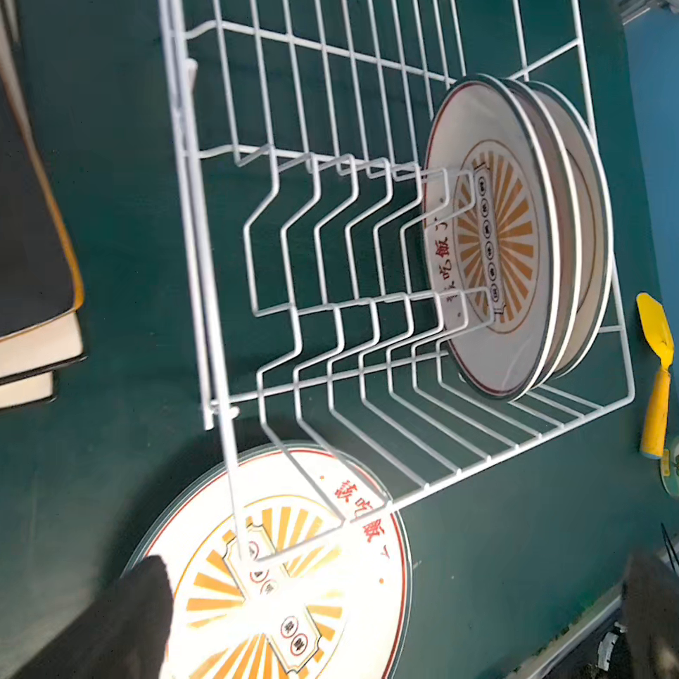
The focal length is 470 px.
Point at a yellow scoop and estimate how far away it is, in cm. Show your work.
Position in the image: (651, 311)
Edge pixels: (654, 299), (658, 458)
Apparent span = √((658 - 654)² + (458 - 299)²) = 159 px
True span ≈ 19.7 cm
Distance from the camera = focal length × true span / apparent span = 470 × 19.7 / 159 = 58.2 cm
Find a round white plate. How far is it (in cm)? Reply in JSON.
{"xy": [492, 252], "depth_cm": 32.6}
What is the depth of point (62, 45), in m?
0.267
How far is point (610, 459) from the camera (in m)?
0.561
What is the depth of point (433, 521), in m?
0.393
